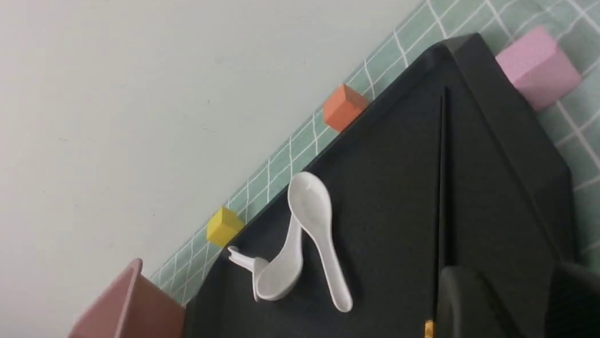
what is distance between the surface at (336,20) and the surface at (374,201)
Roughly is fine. About 25 cm.
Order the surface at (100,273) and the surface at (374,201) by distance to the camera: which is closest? The surface at (374,201).
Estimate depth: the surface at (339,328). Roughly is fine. About 42 cm.
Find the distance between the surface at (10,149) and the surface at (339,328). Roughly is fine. About 54 cm.
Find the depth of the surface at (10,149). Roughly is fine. About 71 cm.
